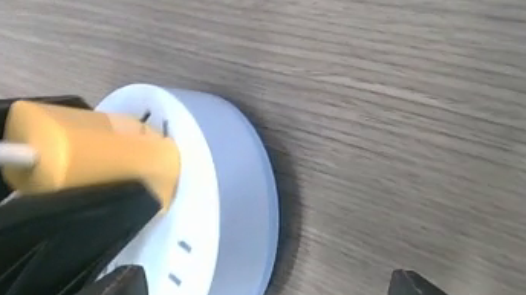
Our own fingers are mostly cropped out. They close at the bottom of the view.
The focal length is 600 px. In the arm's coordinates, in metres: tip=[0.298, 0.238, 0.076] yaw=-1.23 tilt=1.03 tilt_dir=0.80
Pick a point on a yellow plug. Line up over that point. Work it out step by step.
Yellow plug: at (84, 145)
Spot straight below the gripper: (378, 265)
Gap right in the image: about -0.058 m
Gap up in the image: about 0.037 m
Image right, in the arm's axes = (cos(yaw), sin(yaw)) = (cos(-1.23), sin(-1.23)) = (0.334, -0.942)
Image up, in the arm's axes = (-sin(yaw), cos(yaw)) = (0.942, 0.334)
Move = gap right * image right + gap up * image up = -0.058 * (0.334, -0.942) + 0.037 * (0.942, 0.334) = (0.015, 0.067) m
New position = tip + move = (0.298, 0.238) + (0.015, 0.067) = (0.313, 0.305) m
Distance to move = sqrt(0.015^2 + 0.067^2) = 0.069 m
Lined up before the move (within 0.02 m)? 0.069 >= 0.02, so no
